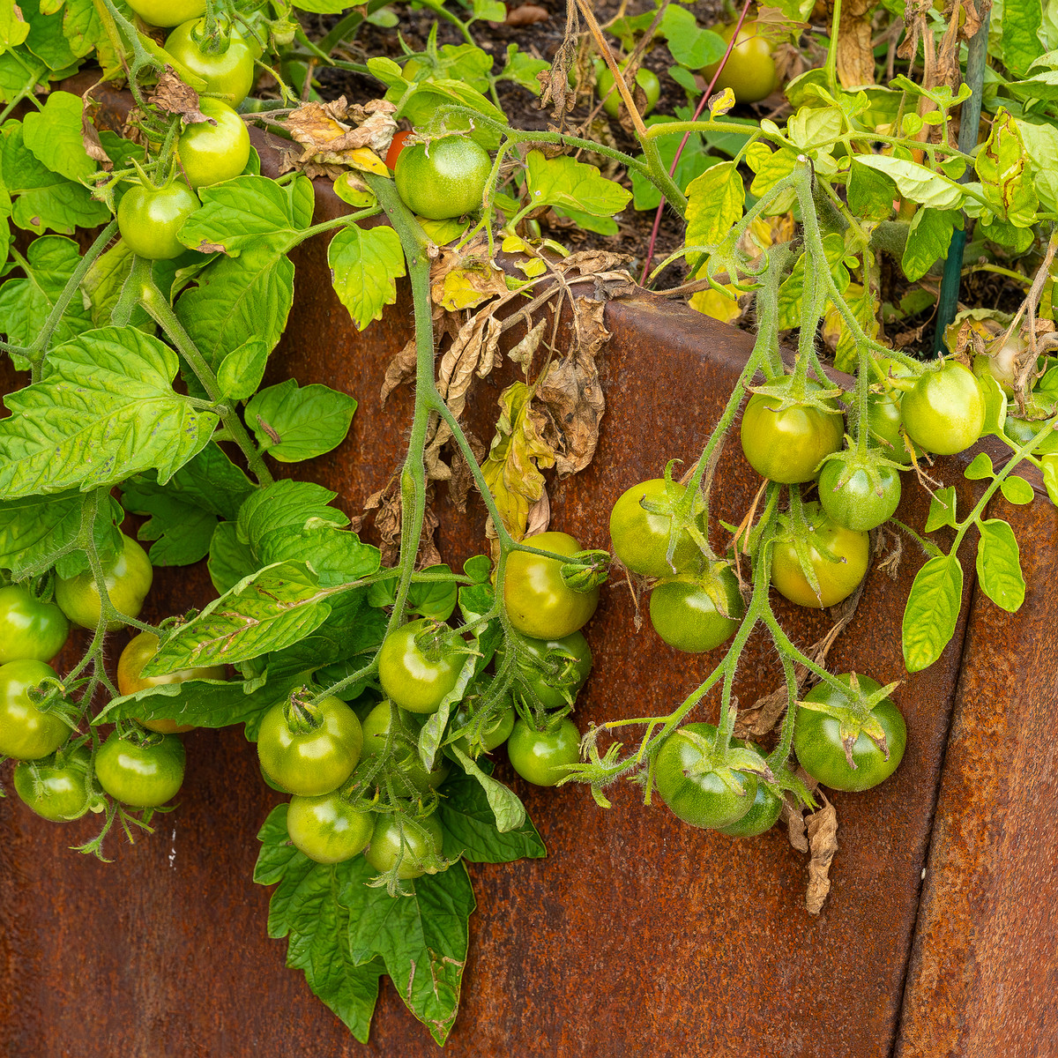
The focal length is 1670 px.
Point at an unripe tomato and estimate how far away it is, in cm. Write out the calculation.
Pixel: (142, 683)
Endpoints: (123, 650), (192, 725)
Apparent span = sqrt((192 - 123)**2 + (725 - 650)**2) = 102 px
True span ~ 4.5 cm
Distance from the camera = focal length * true span / apparent span = 1670 * 4.5 / 102 = 73.7 cm
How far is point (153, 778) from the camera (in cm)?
72.2
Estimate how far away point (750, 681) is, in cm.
64.8
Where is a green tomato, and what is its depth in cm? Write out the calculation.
Pixel: (831, 749)
Endpoints: (794, 726), (903, 756)
Apparent span = sqrt((903 - 794)**2 + (756 - 726)**2) = 113 px
True span ~ 4.0 cm
Distance from the camera = focal length * true span / apparent span = 1670 * 4.0 / 113 = 59.1 cm
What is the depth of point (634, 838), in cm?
69.3
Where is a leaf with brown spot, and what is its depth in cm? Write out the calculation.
Pixel: (517, 458)
Endpoints: (514, 538), (520, 382)
Apparent span = sqrt((520 - 514)**2 + (538 - 382)**2) = 156 px
True span ~ 6.3 cm
Distance from the camera = focal length * true span / apparent span = 1670 * 6.3 / 156 = 67.4 cm
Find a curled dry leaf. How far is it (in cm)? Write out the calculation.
Pixel: (821, 855)
Endpoints: (814, 914), (825, 799)
Apparent span = sqrt((825 - 814)**2 + (914 - 799)**2) = 116 px
True span ~ 4.3 cm
Distance from the camera = focal length * true span / apparent span = 1670 * 4.3 / 116 = 61.9 cm
